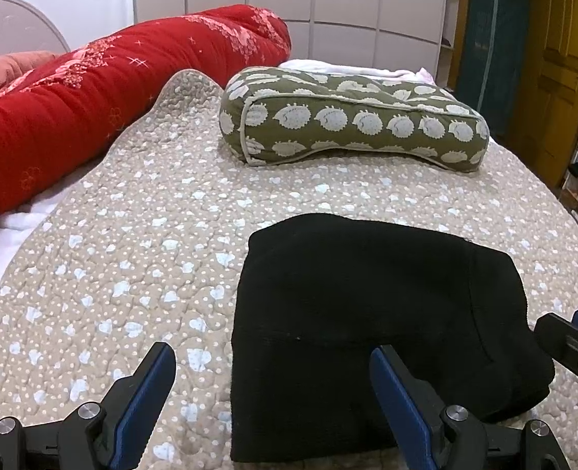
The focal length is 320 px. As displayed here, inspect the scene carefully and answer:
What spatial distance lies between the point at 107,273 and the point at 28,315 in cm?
8.8

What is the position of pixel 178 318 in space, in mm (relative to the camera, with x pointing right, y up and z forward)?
(-81, -60, 214)

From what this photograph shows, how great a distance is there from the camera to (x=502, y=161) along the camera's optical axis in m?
0.539

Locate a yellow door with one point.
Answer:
(552, 66)

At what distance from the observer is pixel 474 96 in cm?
253.9

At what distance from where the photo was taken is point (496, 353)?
0.153 meters

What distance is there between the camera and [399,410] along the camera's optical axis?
8.0 centimetres

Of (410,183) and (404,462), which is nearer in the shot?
(404,462)

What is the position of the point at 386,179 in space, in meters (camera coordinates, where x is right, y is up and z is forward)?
(0.129, 0.075, 0.399)

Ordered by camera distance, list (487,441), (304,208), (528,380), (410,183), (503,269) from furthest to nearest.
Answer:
(410,183), (304,208), (503,269), (528,380), (487,441)

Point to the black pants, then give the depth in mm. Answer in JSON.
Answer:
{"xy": [368, 326], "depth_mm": 163}

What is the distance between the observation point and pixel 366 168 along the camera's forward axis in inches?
16.39

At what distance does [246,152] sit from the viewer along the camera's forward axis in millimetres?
407

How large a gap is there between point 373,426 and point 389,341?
0.048 meters

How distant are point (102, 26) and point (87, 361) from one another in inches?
83.44

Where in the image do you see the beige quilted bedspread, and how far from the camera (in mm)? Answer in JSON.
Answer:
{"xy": [153, 244], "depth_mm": 278}

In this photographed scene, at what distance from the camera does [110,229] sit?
293 millimetres

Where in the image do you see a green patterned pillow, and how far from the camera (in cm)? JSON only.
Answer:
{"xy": [353, 117], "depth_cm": 38.7}

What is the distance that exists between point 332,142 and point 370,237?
0.786 ft

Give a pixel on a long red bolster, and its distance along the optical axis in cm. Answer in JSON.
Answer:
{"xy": [21, 142], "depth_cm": 28.4}

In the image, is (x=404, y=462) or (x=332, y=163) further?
(x=332, y=163)

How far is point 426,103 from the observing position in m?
0.420
